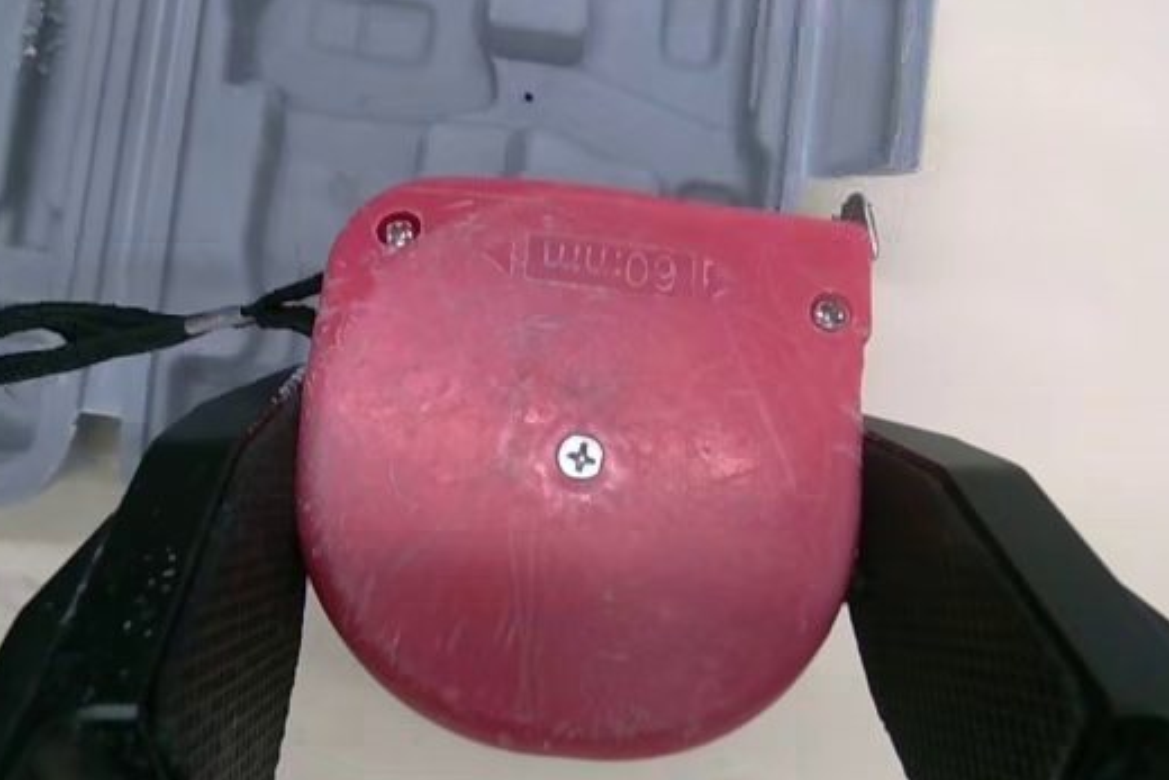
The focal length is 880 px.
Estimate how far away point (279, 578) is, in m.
0.084
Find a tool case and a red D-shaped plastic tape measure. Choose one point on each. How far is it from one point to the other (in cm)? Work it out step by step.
Tool case: at (145, 41), depth: about 16.0 cm
Red D-shaped plastic tape measure: at (581, 452), depth: about 8.5 cm
Difference in the image plane: about 10.0 cm
Depth difference = 16.0 - 8.5 = 7.5 cm
Distance = sqrt(difference in the image plane^2 + depth difference^2) = sqrt(10.0^2 + 7.5^2) = 12.5 cm
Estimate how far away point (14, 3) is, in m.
0.160
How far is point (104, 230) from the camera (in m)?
0.156
